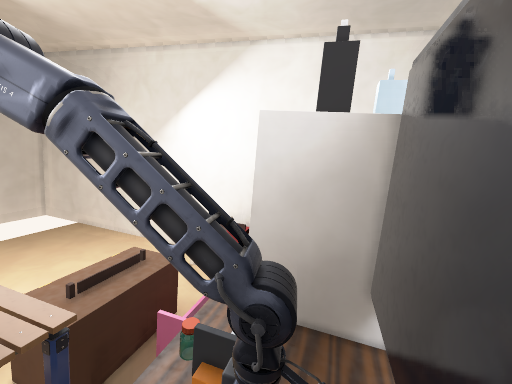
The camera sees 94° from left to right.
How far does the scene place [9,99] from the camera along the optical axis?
27.5 centimetres

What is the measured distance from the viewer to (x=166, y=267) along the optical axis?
1.77 metres

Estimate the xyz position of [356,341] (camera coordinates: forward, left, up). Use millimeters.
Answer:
(823, -346, -515)

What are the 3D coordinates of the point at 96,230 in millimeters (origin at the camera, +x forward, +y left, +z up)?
(3618, 2414, -583)

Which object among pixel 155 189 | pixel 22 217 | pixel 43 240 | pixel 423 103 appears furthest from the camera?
pixel 22 217

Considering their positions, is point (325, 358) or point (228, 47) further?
point (228, 47)

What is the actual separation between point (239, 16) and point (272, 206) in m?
2.19

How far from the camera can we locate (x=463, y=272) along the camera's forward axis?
0.907ft

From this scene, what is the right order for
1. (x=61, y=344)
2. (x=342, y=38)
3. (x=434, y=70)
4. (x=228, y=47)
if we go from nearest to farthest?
(x=434, y=70)
(x=61, y=344)
(x=342, y=38)
(x=228, y=47)

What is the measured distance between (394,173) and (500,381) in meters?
0.51

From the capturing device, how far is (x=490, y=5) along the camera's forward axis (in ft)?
0.97

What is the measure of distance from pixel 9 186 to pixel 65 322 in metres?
4.33

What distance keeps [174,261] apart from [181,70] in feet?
10.71

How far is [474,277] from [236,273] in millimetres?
256

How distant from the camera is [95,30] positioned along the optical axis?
278.1cm

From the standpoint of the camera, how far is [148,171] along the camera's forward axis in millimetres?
267

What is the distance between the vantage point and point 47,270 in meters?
2.43

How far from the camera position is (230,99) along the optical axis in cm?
284.5

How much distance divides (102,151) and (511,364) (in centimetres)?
44.2

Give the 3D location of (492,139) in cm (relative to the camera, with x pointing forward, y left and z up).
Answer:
(25.7, -25.5, 5.6)

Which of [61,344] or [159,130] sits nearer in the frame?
[61,344]

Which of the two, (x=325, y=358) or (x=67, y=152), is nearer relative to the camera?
(x=67, y=152)

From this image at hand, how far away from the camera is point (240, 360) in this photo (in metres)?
0.28
